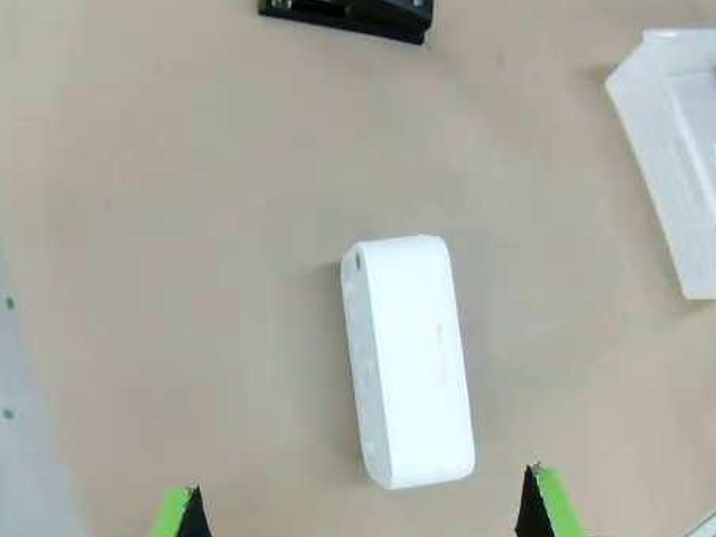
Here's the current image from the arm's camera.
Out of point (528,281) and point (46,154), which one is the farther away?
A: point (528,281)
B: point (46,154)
A
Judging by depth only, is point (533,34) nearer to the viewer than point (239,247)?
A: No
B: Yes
A
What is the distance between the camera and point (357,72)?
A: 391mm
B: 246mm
A
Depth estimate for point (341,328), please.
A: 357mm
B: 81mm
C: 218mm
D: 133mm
A
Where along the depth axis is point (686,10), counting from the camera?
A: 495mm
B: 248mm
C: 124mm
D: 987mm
A
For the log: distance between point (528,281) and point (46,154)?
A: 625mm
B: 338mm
B
